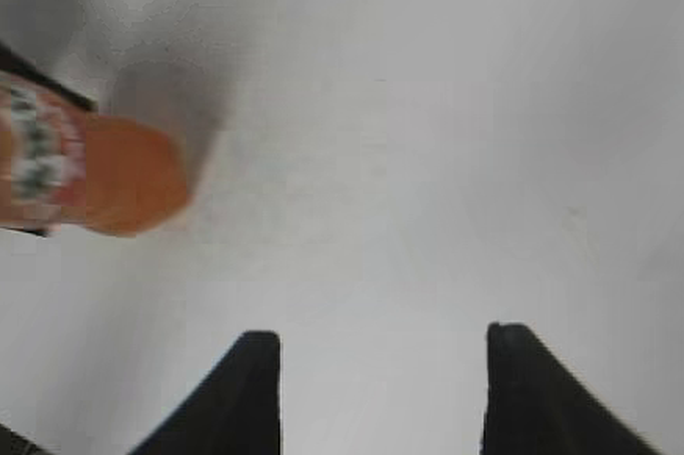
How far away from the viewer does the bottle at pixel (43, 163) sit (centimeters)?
29.1 centimetres
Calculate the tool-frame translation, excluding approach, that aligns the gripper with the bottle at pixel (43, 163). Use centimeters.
12.5 centimetres left / 2.5 centimetres down
